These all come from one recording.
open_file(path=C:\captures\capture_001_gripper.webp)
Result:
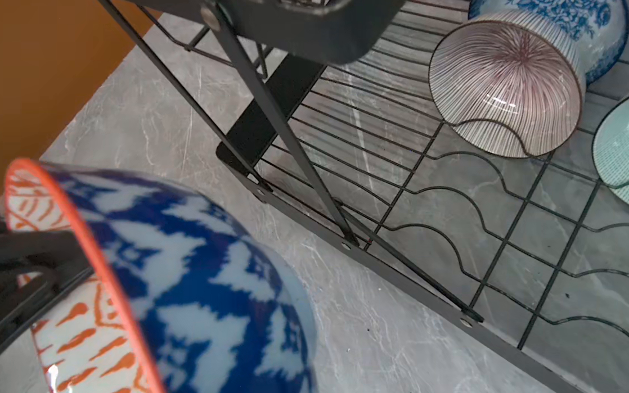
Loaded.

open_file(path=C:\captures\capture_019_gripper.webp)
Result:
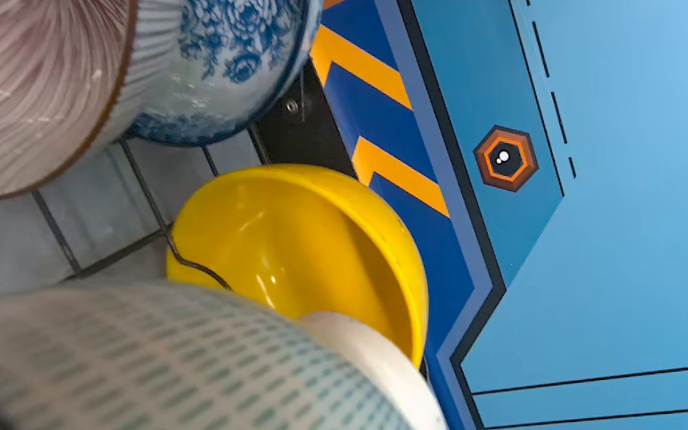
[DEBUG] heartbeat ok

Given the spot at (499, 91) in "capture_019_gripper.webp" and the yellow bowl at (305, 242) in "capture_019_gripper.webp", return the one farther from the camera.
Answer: The spot at (499, 91) in "capture_019_gripper.webp".
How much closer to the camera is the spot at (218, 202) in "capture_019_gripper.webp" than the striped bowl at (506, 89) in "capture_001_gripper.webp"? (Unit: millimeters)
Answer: 109 mm.
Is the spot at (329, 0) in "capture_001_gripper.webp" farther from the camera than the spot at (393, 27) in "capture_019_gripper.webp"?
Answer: No.
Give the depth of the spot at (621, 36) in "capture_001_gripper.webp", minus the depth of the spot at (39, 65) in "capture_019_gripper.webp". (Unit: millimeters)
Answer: 83 mm.
